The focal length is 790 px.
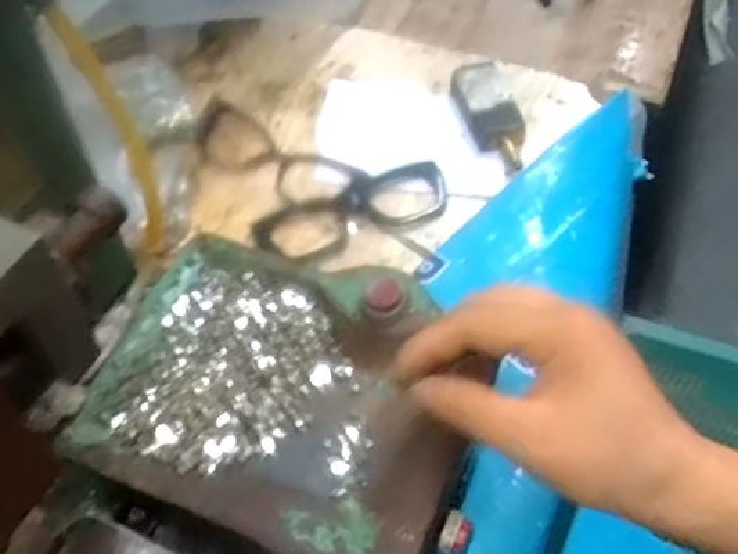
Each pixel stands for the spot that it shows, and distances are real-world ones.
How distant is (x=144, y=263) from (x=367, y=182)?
0.227m

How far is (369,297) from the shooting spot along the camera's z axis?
1.468 ft

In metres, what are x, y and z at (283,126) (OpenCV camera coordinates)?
(-0.075, -0.132, 0.697)

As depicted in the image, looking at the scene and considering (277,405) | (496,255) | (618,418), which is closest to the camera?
(618,418)

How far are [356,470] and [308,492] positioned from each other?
2.7cm

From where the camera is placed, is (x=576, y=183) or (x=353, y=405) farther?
(x=576, y=183)

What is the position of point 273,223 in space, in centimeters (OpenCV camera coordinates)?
(-7.6, -4.2, 62.9)

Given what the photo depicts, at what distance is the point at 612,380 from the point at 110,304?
0.276 meters

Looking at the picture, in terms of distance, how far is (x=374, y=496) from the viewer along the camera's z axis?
38.6 cm

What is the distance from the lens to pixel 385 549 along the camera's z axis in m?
0.362

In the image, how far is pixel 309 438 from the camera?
0.416 metres

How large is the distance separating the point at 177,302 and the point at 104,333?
0.145 ft

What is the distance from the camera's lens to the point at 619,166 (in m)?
0.659

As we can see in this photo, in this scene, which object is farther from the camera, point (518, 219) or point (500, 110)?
point (500, 110)

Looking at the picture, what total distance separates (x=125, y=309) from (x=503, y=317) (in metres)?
0.223

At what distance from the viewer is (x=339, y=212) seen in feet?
2.060

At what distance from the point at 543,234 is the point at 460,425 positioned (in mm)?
255

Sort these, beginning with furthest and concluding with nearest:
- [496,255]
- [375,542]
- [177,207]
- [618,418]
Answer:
[177,207] → [496,255] → [375,542] → [618,418]

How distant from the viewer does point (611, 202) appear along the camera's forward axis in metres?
0.634

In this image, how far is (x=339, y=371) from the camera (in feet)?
1.443

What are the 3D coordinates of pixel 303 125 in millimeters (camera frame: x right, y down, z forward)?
(-58, -134, 702)

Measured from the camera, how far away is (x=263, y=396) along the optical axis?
0.427 metres

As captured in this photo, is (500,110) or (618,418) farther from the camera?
(500,110)
